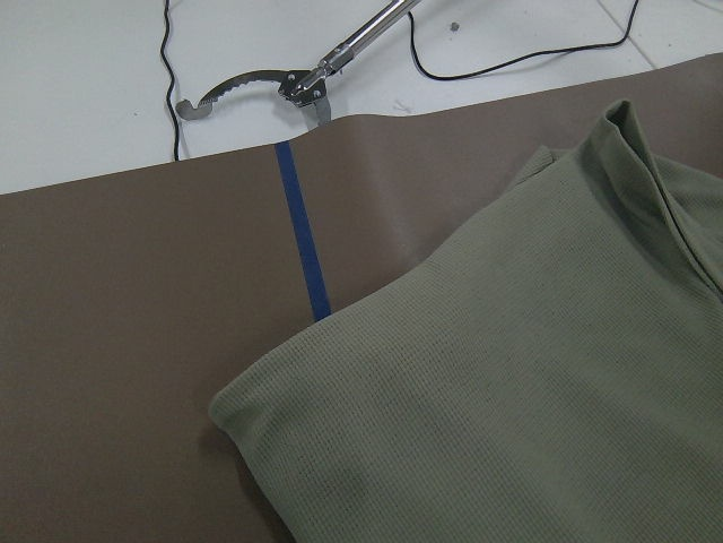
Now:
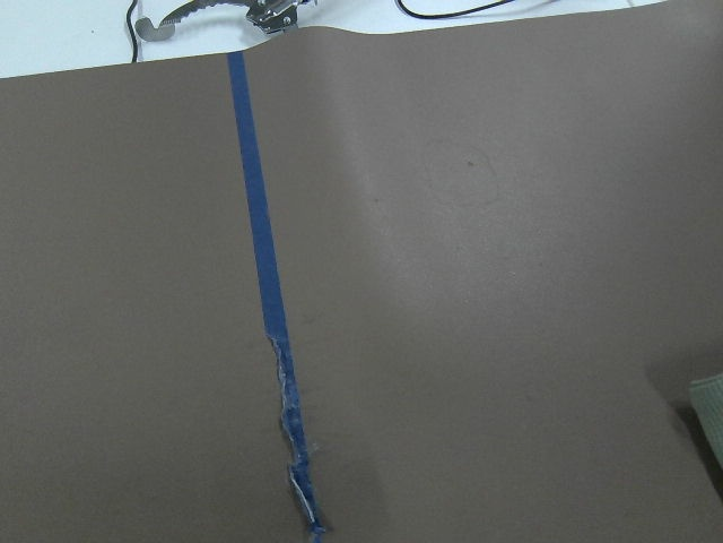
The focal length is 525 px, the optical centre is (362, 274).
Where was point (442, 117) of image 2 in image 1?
[478, 194]
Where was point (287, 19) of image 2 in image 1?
[317, 92]
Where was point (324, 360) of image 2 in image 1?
[393, 441]
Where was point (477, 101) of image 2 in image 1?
[510, 176]
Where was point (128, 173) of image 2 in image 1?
[195, 267]
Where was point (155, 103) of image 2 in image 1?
[213, 197]
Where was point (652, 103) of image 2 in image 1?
[675, 167]
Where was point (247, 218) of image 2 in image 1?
[309, 305]
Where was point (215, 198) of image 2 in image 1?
[277, 287]
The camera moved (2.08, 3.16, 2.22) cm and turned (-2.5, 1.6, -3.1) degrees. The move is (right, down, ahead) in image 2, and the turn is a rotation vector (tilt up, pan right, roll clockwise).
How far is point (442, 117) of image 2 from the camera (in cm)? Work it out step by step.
Match in image 1: (478, 194)
Lens distortion: small
Corrected for the turn = (478, 194) rotated by (2.5, -1.6, 3.1) degrees = (468, 177)
Shift in y = 177 - 117 = 60 px
Pixels from centre = 177 - 274 = -97 px
Depth = (focal length · move down - pixels from centre · move ahead) / shift = (525 · 3.16 - (-97) · 2.22) / 60 = (1659 - (-215.34)) / 60 = 1874.34 / 60 = 31.2 cm
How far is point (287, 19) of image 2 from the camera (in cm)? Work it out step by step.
Match in image 1: (317, 92)
Lens distortion: small
Corrected for the turn = (317, 92) rotated by (2.5, -1.6, 3.1) degrees = (312, 63)
Shift in y = 63 - 19 = 44 px
Pixels from centre = 63 - 274 = -211 px
Depth = (focal length · move down - pixels from centre · move ahead) / shift = (525 · 3.16 - (-211) · 2.22) / 44 = (1659 - (-468.42)) / 44 = 2127.42 / 44 = 48.4 cm
